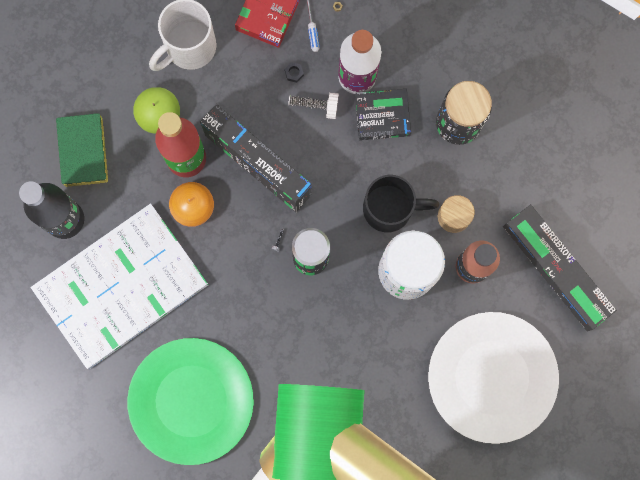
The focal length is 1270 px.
Checking: how far is the bolt near (318, 103) from the jar near (463, 112)? Measure in feet. Tell me briefly.
Answer: Somewhere around 0.8 feet.
Along the viewing direction, how far away is the bolt near (318, 103)? Measure in feet. Tell me briefly.
Answer: Looks like 6.2 feet.
Estimate how far from the lens the cylinder near (456, 214) is. Measure in feet. Answer in a sentence.
Answer: The cylinder near (456, 214) sits about 6.1 feet away.
